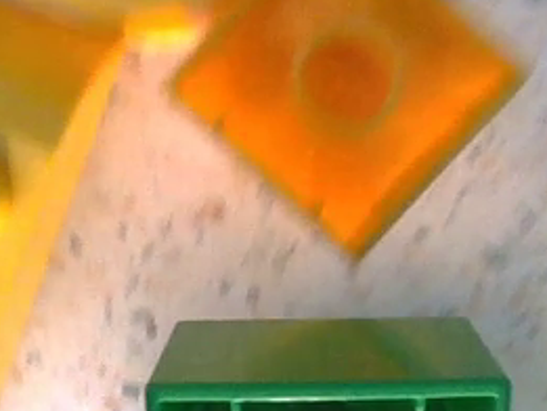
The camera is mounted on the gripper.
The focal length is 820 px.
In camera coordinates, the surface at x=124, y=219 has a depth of 121 millimeters.
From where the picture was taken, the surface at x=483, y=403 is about 73 millimeters away.
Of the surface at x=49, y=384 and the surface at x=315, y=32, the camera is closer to the surface at x=315, y=32.
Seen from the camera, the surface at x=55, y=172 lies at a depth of 105 millimeters.
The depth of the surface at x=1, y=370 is 117 millimeters.
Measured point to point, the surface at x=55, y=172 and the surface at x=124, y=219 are 18 millimeters apart.
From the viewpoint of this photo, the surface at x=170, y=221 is 121 millimeters away.
